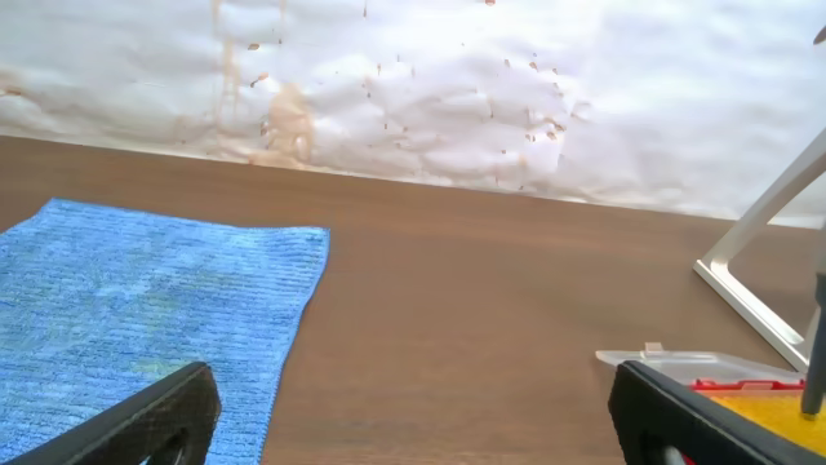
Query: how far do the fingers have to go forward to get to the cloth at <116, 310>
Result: 17.7 cm.
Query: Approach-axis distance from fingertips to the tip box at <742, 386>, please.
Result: 13.9 cm.
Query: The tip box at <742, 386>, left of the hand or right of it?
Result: Right.
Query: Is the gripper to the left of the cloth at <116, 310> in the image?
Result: No.
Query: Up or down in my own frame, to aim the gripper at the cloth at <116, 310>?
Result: Down.
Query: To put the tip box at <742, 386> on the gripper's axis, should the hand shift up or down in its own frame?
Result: Down.
